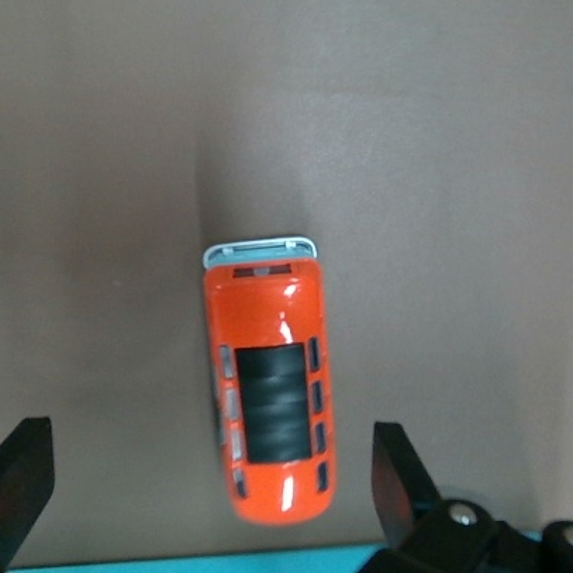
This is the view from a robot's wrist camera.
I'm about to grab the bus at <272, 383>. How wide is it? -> 4.6 centimeters
